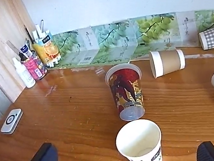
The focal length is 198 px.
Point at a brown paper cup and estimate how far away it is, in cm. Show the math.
Pixel: (167, 62)
Endpoints: (150, 65), (185, 59)
Size in the image = √((185 − 150)² + (65 − 59)²) = 36 px
Physical size ≈ 9.1 cm
Distance from the camera = focal length × physical size ÷ size in the image = 198 × 9.1 ÷ 36 = 50.0 cm
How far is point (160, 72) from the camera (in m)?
0.487
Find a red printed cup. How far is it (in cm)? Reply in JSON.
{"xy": [127, 90], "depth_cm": 42.0}
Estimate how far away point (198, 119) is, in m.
0.388
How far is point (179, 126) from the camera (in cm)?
39.1
